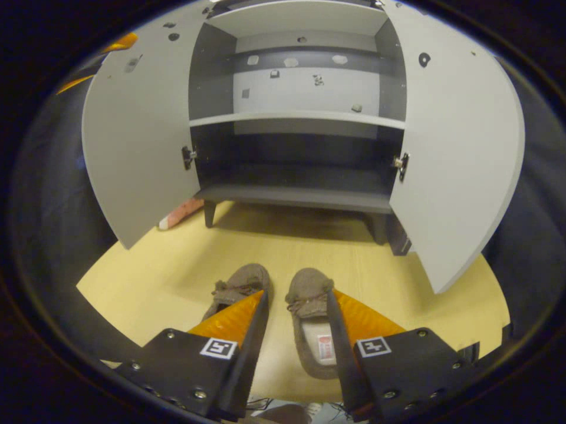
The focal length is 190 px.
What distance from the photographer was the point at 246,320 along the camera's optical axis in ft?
0.32

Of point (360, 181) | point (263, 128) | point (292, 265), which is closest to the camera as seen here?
point (292, 265)

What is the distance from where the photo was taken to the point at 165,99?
0.26m

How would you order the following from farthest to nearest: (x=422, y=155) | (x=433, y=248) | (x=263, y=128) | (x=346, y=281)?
(x=263, y=128) → (x=346, y=281) → (x=422, y=155) → (x=433, y=248)

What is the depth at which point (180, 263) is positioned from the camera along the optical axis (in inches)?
15.28

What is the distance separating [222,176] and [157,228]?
0.924 feet

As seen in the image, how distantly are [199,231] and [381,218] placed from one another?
48.1 cm

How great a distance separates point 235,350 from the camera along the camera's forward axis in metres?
0.06

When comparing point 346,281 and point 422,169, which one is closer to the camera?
point 422,169

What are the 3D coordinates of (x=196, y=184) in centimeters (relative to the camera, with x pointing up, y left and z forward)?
(7.7, 21.6, 42.9)

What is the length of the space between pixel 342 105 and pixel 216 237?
23.48 inches

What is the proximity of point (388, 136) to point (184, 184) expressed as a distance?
1.712ft

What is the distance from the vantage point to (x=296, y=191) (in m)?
0.43

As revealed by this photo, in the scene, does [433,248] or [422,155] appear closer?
[433,248]

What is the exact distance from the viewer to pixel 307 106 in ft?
1.74

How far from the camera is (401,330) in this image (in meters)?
0.07

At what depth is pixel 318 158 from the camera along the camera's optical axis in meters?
0.62

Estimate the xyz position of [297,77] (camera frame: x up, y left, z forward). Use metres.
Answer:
(0.502, -0.036, 0.471)

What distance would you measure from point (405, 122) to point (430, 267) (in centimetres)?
29.4

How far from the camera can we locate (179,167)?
0.36 m

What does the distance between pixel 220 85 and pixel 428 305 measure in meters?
0.85

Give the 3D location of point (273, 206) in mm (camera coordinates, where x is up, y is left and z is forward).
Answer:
(18, 29, 602)

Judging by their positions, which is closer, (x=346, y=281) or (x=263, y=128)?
(x=346, y=281)
